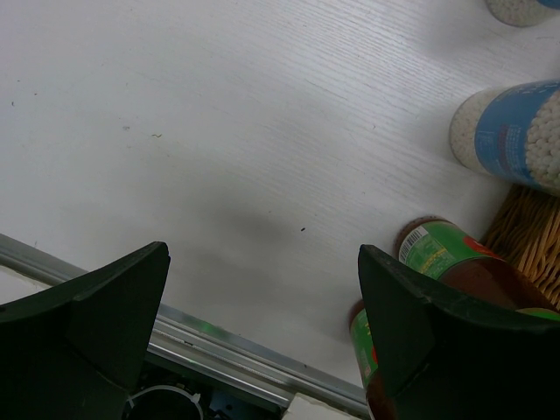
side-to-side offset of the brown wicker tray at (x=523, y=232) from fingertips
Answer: right: 17.6 centimetres
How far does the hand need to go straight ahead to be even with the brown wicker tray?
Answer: 5.6 centimetres
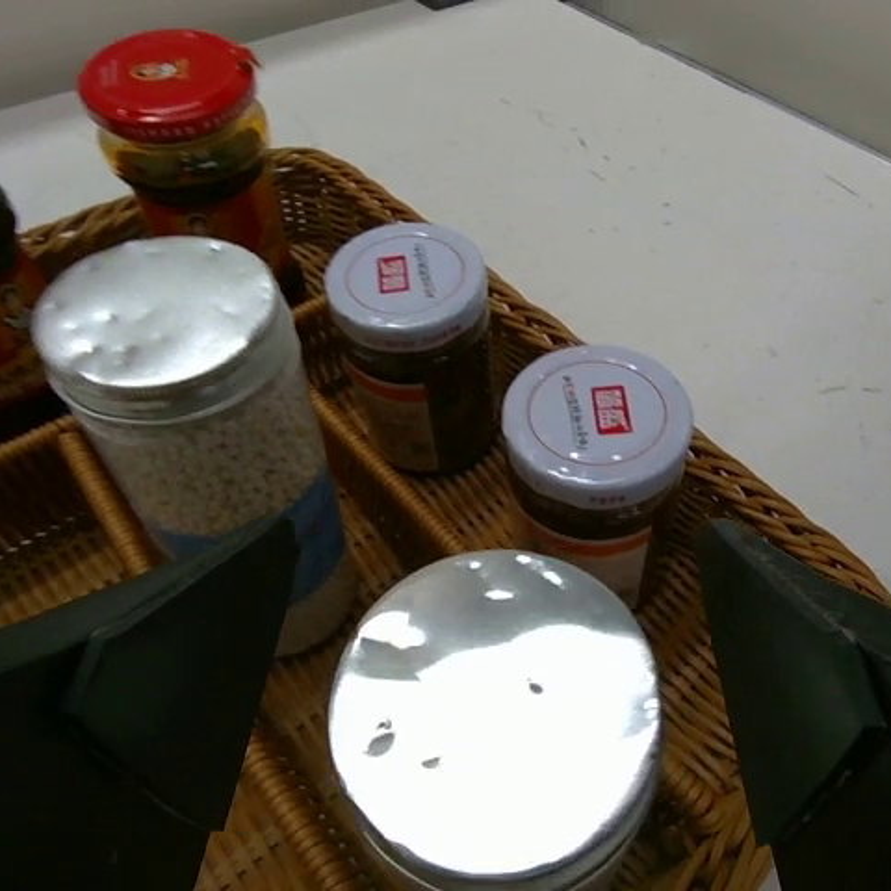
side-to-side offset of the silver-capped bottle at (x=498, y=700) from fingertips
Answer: right: 0.2 centimetres
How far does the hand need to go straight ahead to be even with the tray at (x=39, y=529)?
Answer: 8.0 centimetres
